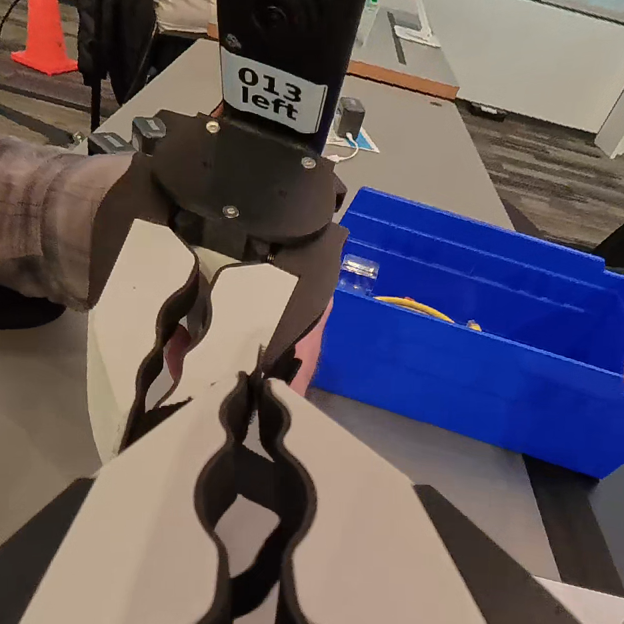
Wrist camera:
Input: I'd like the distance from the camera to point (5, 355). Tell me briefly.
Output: Roughly 393 mm.
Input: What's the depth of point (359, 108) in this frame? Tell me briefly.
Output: The depth is 1249 mm.
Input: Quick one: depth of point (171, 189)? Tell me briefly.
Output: The camera is 210 mm from point (171, 189).
